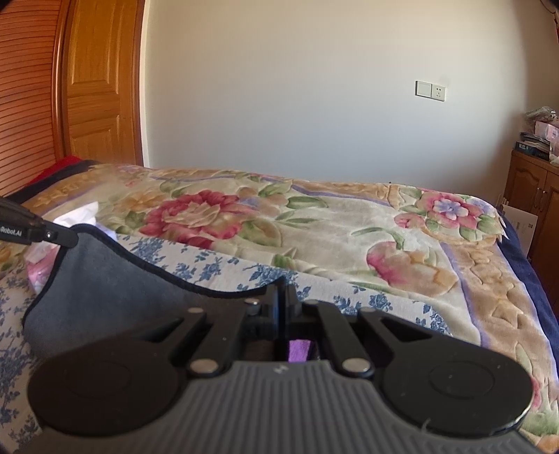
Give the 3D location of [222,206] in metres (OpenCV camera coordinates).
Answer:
(-0.138, -0.051, 0.590)

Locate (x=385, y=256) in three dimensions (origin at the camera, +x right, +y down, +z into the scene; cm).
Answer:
(17.2, 4.6, 40.5)

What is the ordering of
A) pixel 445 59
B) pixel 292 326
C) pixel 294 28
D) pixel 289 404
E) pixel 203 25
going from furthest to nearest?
pixel 203 25 → pixel 294 28 → pixel 445 59 → pixel 292 326 → pixel 289 404

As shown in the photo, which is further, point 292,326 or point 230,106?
point 230,106

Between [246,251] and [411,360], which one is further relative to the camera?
[246,251]

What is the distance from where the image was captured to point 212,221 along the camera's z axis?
0.520m

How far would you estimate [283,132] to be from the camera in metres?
1.394

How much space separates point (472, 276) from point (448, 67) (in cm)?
123.1

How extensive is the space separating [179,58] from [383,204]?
1607mm

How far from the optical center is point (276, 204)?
60.8cm

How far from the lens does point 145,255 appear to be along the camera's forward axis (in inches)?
14.40

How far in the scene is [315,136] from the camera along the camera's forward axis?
1.350 meters

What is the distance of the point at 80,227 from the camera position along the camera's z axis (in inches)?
7.32

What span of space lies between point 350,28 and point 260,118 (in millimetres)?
741

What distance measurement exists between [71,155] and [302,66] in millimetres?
1199

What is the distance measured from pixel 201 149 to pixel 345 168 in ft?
3.045

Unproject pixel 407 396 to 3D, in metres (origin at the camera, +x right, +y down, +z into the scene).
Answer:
(0.027, 0.036, 0.042)

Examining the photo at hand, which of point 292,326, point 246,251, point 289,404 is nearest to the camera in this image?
point 289,404

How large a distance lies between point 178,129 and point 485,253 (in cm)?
178.4

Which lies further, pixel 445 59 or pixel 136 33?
pixel 136 33

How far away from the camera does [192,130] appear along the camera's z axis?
155.3 cm

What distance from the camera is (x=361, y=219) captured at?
0.528m

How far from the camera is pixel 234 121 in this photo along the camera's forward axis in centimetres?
144.6
